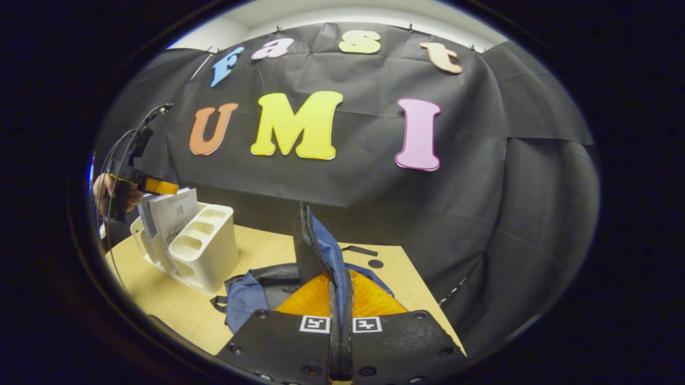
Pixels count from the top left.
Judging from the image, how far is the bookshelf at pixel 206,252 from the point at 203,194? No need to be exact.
594mm

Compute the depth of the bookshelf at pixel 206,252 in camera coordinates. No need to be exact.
281mm

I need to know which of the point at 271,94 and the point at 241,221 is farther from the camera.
the point at 241,221

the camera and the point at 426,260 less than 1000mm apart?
yes

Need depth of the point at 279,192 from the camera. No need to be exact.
642mm

